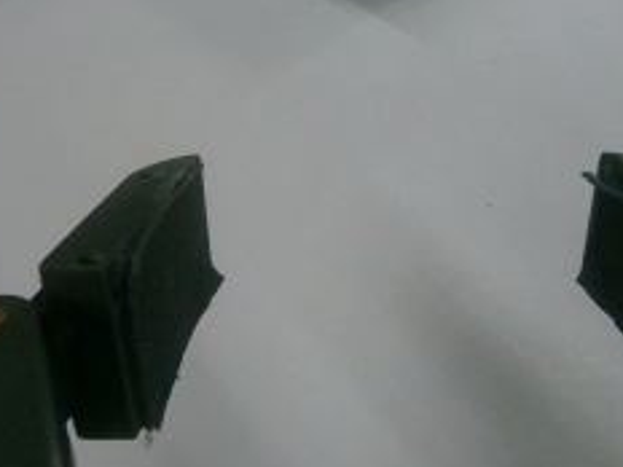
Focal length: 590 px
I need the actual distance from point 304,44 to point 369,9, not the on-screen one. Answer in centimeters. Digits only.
3.0
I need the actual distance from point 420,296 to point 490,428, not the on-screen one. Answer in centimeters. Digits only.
3.8
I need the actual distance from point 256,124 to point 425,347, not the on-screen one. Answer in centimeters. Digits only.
10.3
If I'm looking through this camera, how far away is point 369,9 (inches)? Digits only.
9.0
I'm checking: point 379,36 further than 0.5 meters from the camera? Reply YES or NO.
NO
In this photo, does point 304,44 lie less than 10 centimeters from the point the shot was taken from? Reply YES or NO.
NO
